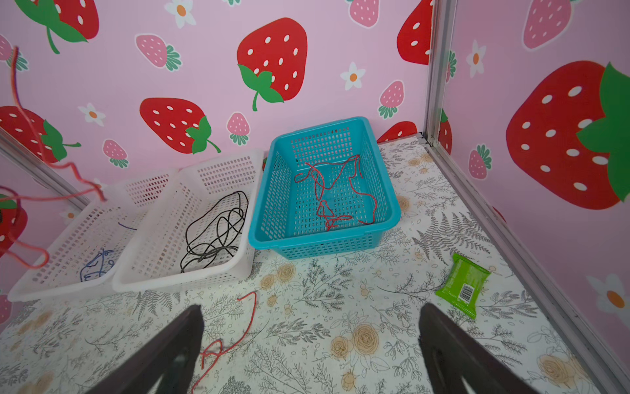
[request] Which side of the fingers is the green packet at (463, 287) on, and how far over? (in millimeters)
[reply] 231 millimetres right, more or less.
